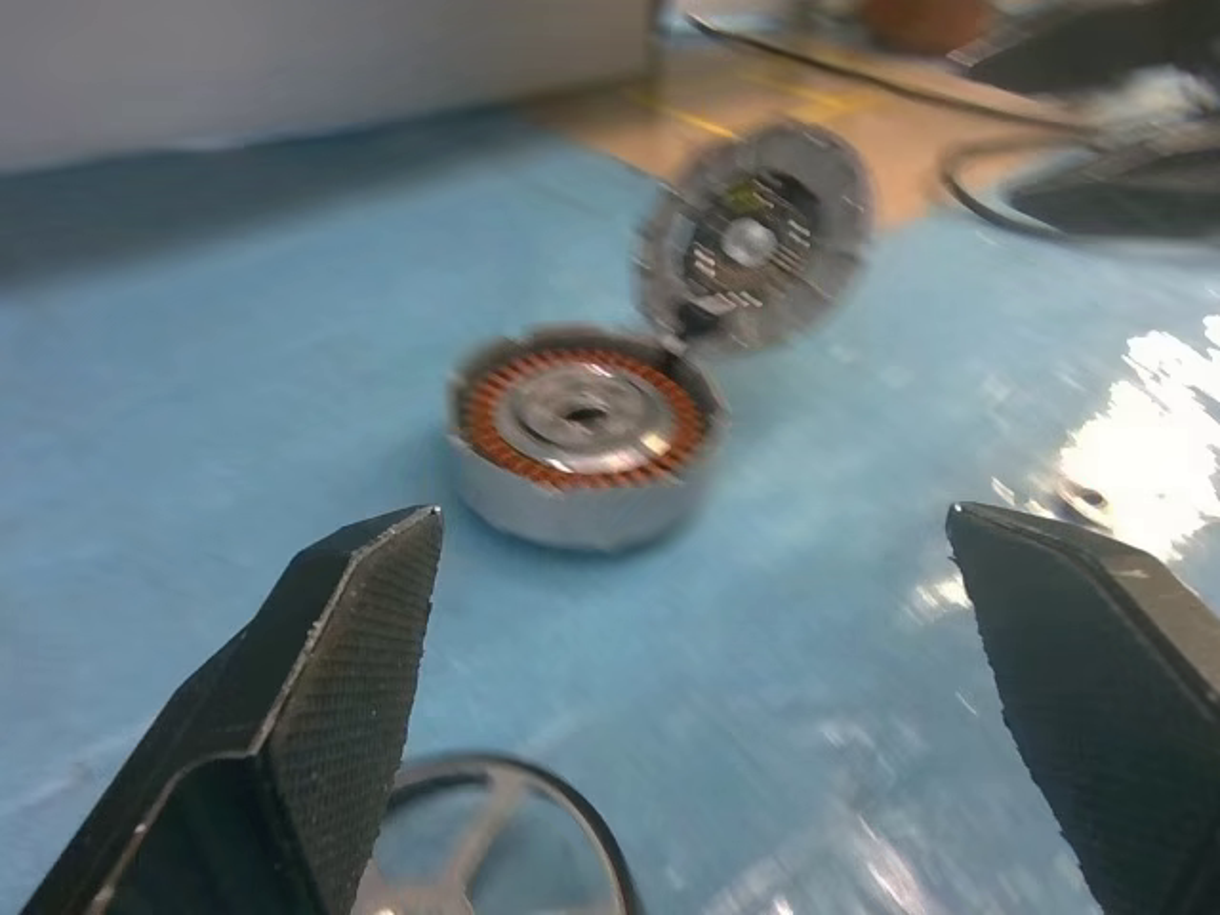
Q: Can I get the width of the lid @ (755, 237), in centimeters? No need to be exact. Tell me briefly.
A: The breadth of the lid @ (755, 237) is about 9cm.
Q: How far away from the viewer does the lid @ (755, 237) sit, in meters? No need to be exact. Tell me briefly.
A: The lid @ (755, 237) lies at roughly 0.26m from the camera.
